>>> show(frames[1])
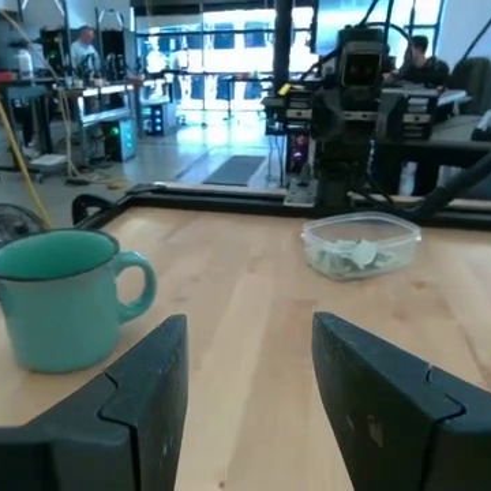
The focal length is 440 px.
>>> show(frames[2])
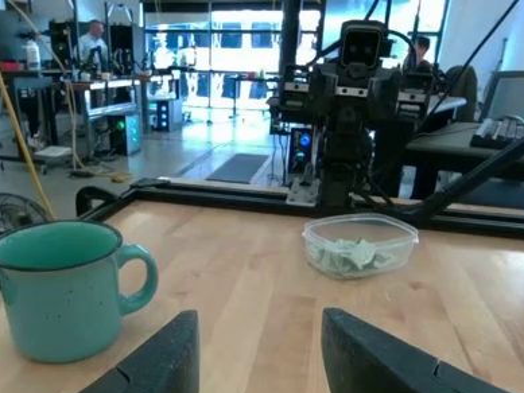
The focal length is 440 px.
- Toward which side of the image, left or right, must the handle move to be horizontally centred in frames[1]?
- right
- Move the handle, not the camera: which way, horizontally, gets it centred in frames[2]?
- right
